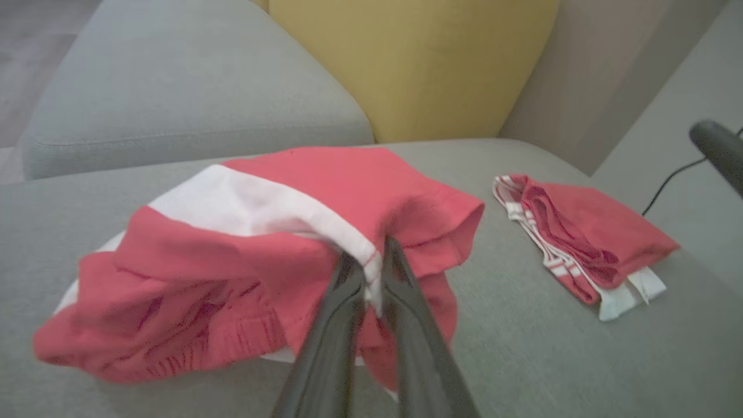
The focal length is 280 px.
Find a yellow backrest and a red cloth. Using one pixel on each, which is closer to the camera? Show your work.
Yellow backrest: pixel (432, 58), depth ≈ 49.0 cm
Red cloth: pixel (589, 225), depth ≈ 30.4 cm
Depths: 30.4 < 49.0
Closer to the camera: red cloth
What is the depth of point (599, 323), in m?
0.251
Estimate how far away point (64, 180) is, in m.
0.261
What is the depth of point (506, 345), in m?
0.214
